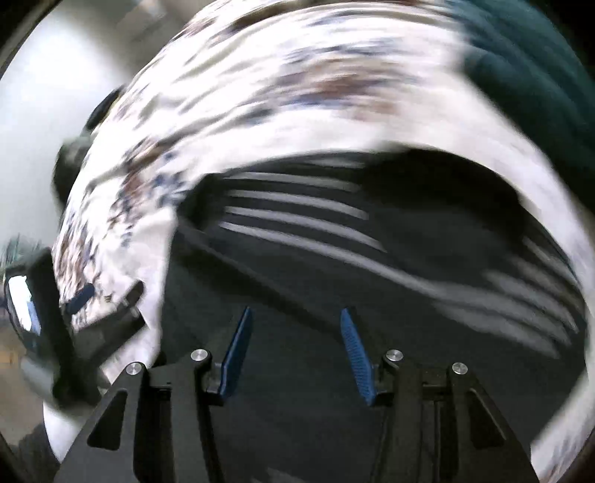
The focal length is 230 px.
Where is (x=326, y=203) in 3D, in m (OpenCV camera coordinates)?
(0.029, -0.049, 0.223)

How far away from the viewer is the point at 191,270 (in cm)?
24.0

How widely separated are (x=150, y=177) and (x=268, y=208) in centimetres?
25.7

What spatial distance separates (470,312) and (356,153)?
0.198 metres

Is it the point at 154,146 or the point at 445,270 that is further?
the point at 154,146

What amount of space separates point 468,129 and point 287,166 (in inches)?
9.13

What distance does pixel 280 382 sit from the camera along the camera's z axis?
0.623 ft

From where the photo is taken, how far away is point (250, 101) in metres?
0.285

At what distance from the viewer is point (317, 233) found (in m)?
0.221

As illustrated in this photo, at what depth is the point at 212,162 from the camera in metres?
0.282

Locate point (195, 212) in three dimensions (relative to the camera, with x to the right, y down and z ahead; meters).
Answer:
(-0.127, -0.051, 0.263)

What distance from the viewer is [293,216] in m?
0.231

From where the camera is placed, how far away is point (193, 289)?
23.5 cm

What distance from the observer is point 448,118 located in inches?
7.76

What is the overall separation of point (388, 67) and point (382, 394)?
371 millimetres

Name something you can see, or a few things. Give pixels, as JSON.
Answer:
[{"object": "teal cloth", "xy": [536, 93]}]

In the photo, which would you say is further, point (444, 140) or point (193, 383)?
point (444, 140)
